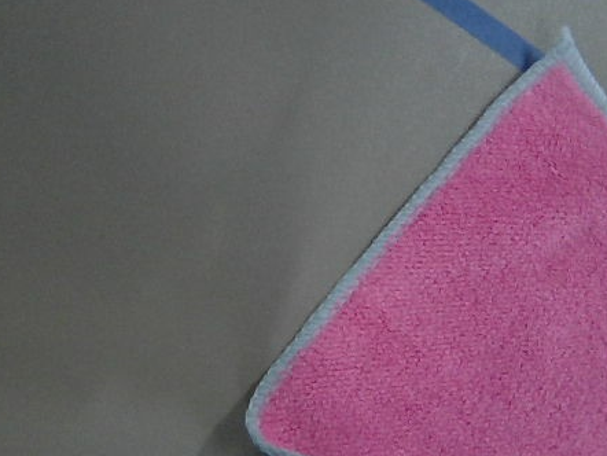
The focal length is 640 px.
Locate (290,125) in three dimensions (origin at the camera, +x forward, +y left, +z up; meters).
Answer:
(0.203, 0.004, 0.033)

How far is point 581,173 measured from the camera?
23.2 cm

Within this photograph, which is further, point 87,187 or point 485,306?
point 485,306

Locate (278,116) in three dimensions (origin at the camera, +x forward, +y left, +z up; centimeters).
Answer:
(20.2, 0.8, 3.5)

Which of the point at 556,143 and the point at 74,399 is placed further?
the point at 556,143

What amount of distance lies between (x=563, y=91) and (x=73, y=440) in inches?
7.90

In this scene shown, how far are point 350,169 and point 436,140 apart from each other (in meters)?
0.032

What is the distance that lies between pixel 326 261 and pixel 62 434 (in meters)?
0.094

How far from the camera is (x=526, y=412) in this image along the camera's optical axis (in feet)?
0.734

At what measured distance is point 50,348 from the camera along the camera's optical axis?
0.598 ft

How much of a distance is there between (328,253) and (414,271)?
0.098 feet

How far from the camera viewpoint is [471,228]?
8.62 inches

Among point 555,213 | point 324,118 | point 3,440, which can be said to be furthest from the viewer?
point 555,213

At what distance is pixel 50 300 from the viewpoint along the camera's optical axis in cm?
18.2

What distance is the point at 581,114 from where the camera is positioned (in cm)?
23.3

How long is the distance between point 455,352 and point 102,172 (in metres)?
0.128

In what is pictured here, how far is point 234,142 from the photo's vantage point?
0.198 metres

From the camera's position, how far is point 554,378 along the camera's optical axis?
228mm

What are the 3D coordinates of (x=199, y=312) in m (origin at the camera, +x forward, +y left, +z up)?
(0.194, 0.032, -0.026)

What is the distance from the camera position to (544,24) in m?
0.231

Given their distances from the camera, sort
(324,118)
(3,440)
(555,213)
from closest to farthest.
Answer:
(3,440) → (324,118) → (555,213)

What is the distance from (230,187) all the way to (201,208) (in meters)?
0.011
